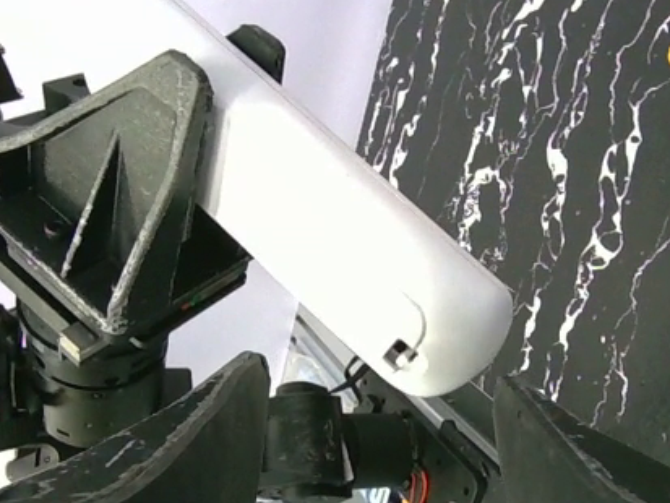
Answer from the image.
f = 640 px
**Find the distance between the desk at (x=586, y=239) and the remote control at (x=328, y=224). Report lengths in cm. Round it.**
about 29 centimeters

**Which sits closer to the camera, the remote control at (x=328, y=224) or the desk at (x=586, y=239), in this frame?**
the remote control

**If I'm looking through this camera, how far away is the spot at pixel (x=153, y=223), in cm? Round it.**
about 17 centimeters

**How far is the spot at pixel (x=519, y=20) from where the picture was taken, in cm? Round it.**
about 49 centimeters

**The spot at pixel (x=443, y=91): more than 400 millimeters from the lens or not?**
yep

